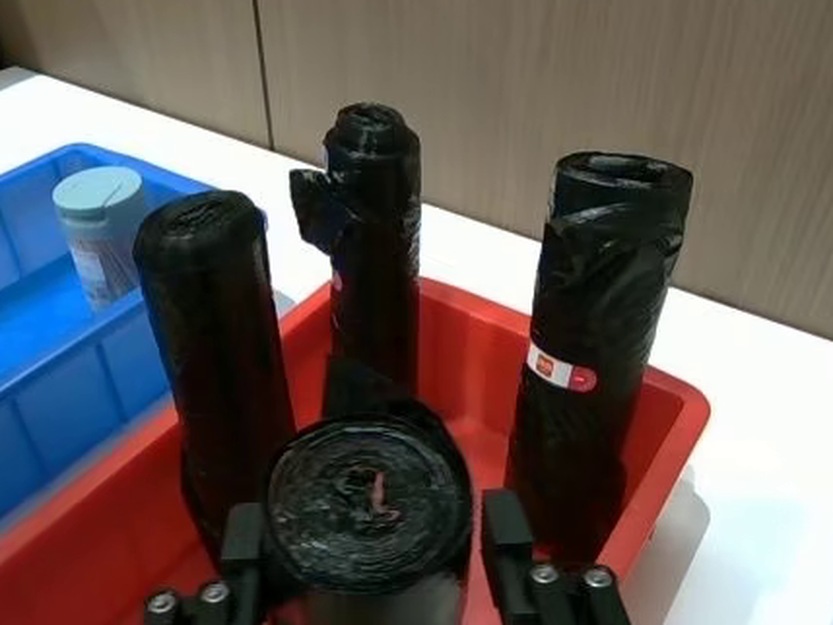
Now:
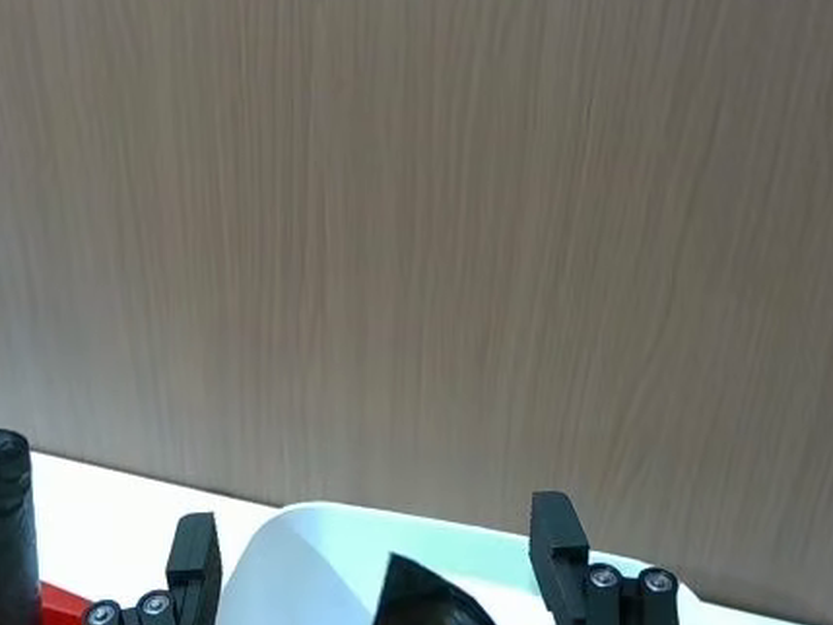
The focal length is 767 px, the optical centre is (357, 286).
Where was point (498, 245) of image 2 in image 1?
out of view
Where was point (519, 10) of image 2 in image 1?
out of view
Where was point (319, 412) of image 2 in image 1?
out of view
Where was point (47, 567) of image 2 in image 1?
hidden
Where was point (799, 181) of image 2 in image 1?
out of view
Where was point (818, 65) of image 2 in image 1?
out of view
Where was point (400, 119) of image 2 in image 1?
out of view
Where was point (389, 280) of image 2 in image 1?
out of view
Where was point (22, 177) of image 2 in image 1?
out of view
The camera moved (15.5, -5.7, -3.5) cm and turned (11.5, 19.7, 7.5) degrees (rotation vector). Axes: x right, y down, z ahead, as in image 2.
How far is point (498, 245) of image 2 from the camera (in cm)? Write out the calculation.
In image 1: out of view, so can't triangulate
Estimated depth: about 40.1 cm
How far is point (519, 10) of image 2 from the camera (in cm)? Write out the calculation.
In image 1: out of view, so can't triangulate
Estimated depth: about 35.0 cm
